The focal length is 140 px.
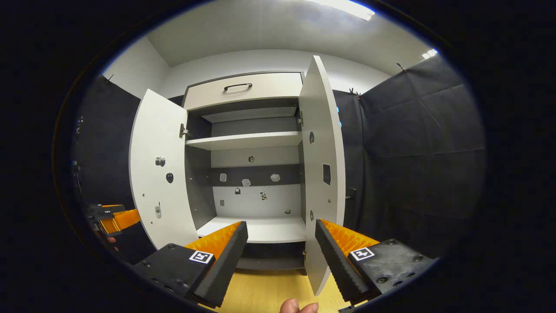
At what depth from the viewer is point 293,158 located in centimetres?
76.6

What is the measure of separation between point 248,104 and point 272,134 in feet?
0.569

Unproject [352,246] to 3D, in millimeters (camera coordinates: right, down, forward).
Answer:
(56, 76, 76)

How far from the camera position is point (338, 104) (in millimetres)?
986

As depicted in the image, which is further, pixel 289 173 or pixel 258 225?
pixel 289 173

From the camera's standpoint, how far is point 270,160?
0.757 metres

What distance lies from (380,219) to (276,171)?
2.858 feet

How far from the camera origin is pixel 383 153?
776 millimetres

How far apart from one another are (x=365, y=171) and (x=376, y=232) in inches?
22.67

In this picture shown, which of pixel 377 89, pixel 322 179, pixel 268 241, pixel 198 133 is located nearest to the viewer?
pixel 322 179

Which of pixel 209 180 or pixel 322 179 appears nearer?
pixel 322 179

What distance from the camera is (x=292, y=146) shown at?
0.768 meters

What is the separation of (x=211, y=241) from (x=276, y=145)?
643mm

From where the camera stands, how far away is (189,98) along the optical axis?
0.431 m

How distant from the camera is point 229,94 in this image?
1.464 feet

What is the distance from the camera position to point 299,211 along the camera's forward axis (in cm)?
75.5

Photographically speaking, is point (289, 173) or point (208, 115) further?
point (289, 173)

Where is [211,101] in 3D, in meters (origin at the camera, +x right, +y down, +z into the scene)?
(-0.256, -0.252, 0.439)

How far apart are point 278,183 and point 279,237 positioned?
34.4 cm

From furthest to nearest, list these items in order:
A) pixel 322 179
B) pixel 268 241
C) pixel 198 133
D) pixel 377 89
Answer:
1. pixel 377 89
2. pixel 198 133
3. pixel 268 241
4. pixel 322 179

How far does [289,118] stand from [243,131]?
10.55 inches

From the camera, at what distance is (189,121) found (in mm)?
467

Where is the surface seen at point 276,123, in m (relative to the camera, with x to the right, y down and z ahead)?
(-0.014, -0.230, 0.746)
